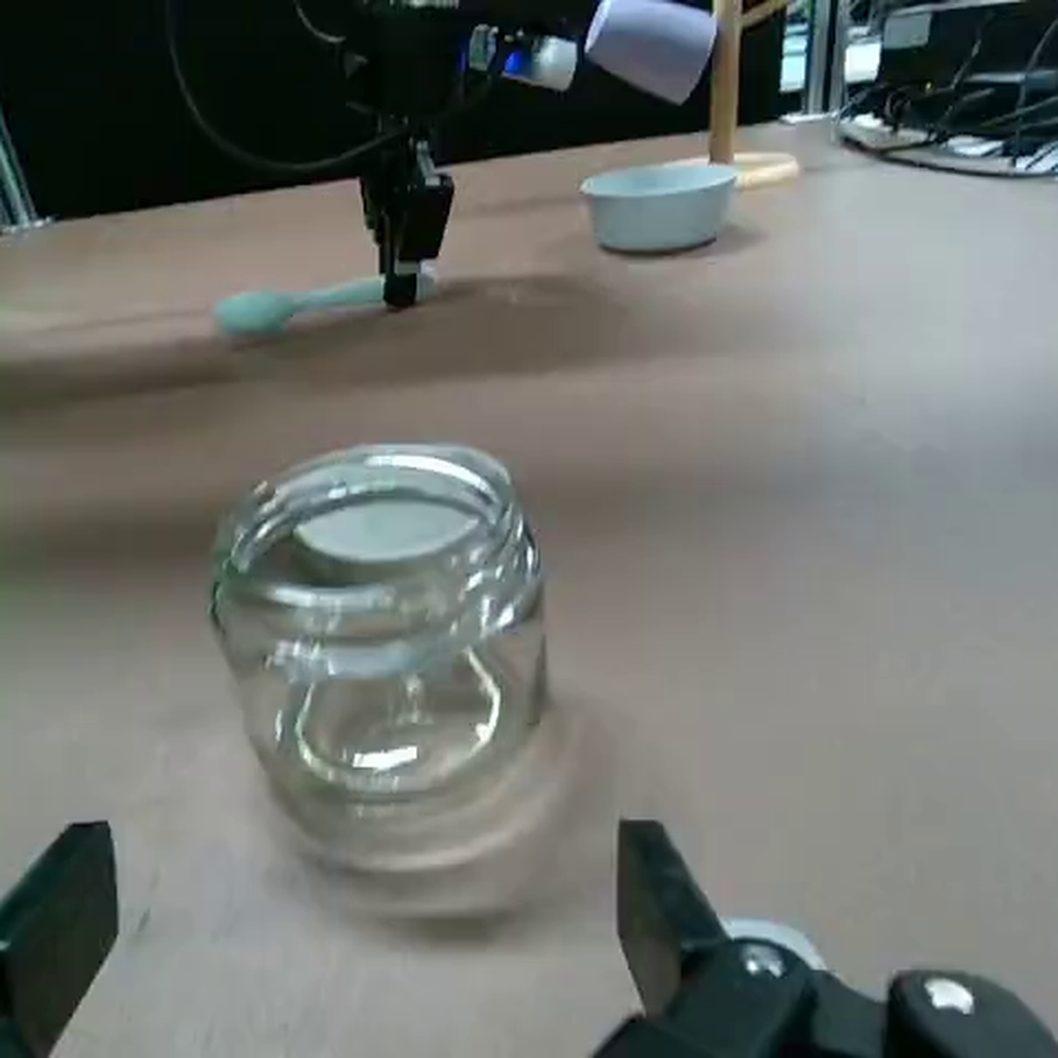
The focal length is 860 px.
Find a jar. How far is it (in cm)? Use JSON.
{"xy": [380, 574], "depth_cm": 20.4}
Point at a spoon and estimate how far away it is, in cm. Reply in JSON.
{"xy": [256, 309], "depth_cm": 64.0}
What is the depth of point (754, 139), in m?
1.047
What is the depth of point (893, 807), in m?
0.196
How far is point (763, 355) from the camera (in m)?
0.445
